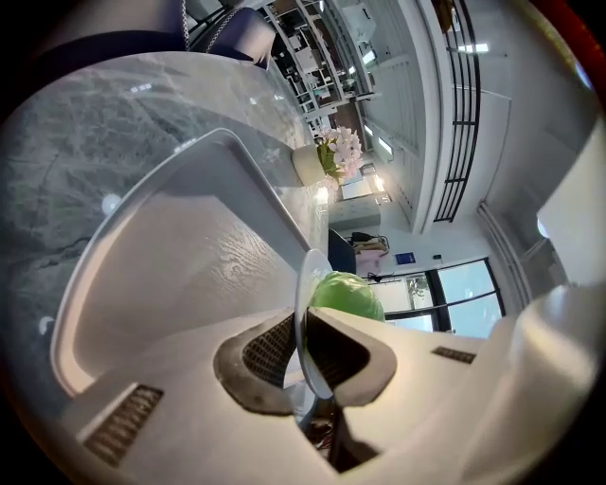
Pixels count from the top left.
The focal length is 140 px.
**Question:** Find the depth of point (259, 198). Measure in m. Format: JSON
**Answer:** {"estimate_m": 0.20}

**Question:** What depth does the camera see point (413, 206) at, in m? Format: JSON
**Answer:** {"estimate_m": 3.04}

**Question:** Does point (418, 281) sit beyond the 5 m mark from the camera? Format: JSON
**Answer:** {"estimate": false}

